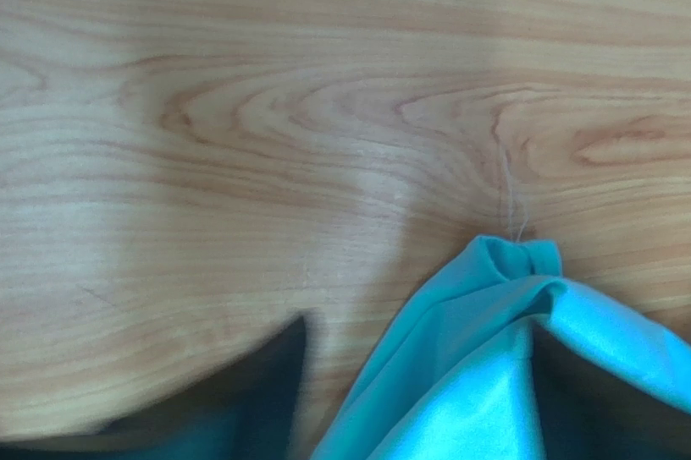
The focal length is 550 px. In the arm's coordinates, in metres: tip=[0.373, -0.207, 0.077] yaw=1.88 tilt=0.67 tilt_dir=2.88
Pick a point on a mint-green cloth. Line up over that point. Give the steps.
Mint-green cloth: at (455, 349)
Spot straight below the gripper: (348, 253)
Offset right in the image ≈ 0.031 m
Offset up in the image ≈ -0.033 m
Image right, in the arm's axes = (cos(yaw), sin(yaw)) = (cos(1.88), sin(1.88)) = (-0.304, 0.953)
Image up, in the arm's axes = (-sin(yaw), cos(yaw)) = (-0.953, -0.304)
Move = offset right × image right + offset up × image up = 0.031 × (-0.304, 0.953) + (-0.033) × (-0.953, -0.304) = (0.022, 0.040) m
Target = tip + move = (0.373, -0.207) + (0.022, 0.040) = (0.395, -0.167) m
Length of the move = √(0.022² + 0.040²) = 0.046 m
Already lined up (within 0.02 m)? 0.046 ≥ 0.02, so no
